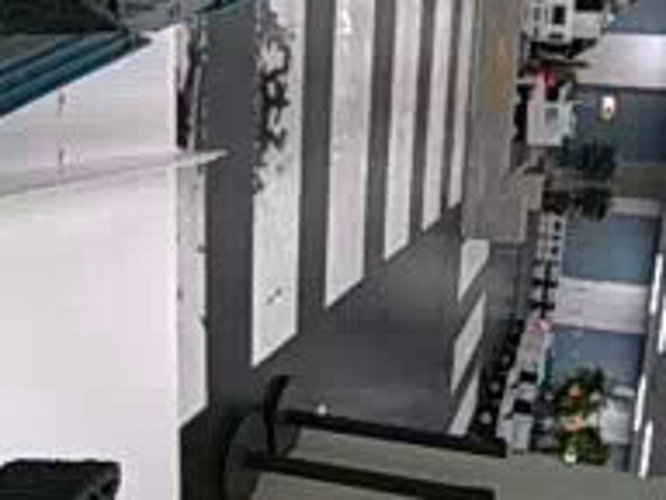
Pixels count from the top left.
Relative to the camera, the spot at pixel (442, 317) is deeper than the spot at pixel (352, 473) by 3.69 metres.
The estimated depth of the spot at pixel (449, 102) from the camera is 5.45 metres.
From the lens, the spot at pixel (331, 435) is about 3.25 metres away.
